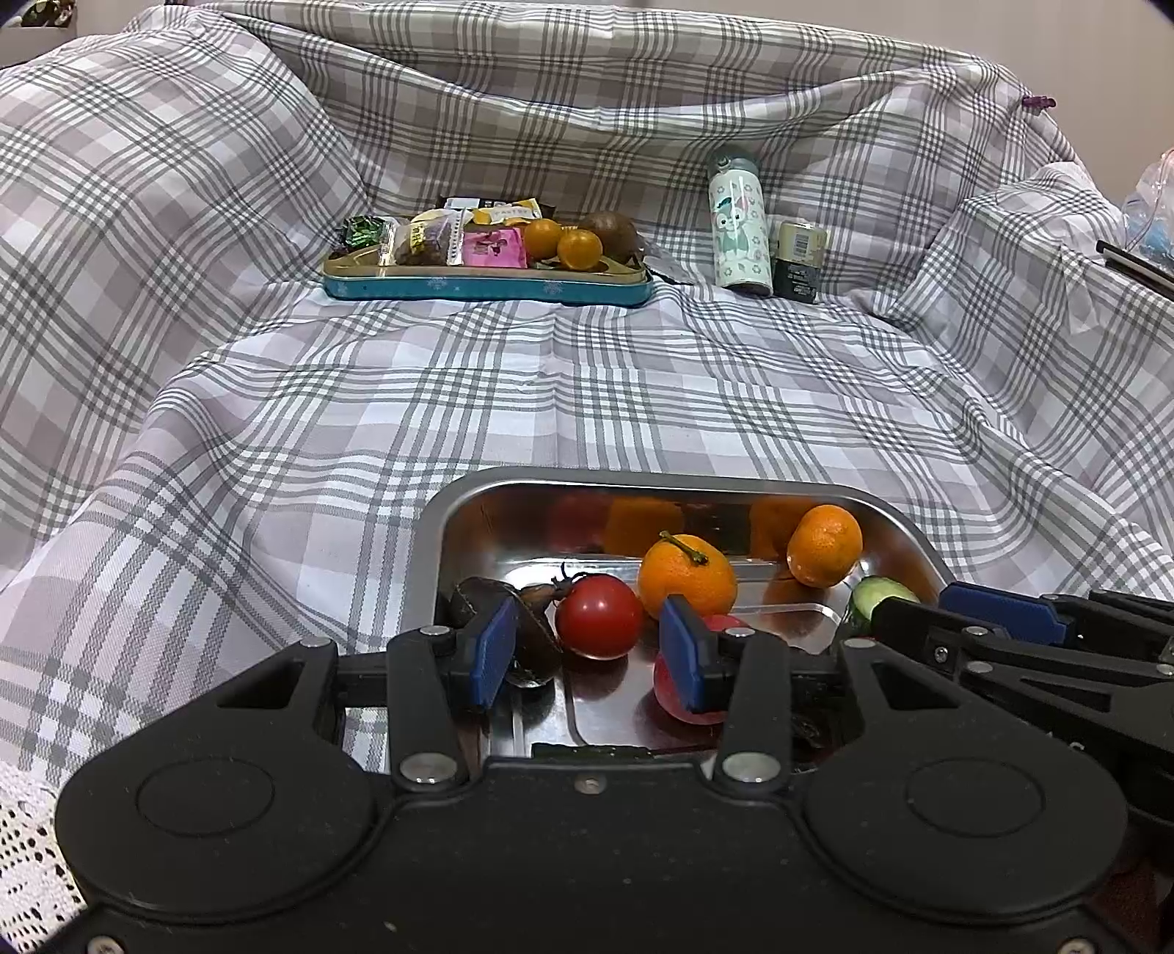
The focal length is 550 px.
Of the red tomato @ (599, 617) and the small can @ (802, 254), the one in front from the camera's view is the red tomato.
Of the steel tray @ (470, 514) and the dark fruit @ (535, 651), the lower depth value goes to the dark fruit.
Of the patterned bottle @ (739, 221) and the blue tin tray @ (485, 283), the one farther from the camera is the patterned bottle.
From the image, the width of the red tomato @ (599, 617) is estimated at 3.3 cm.
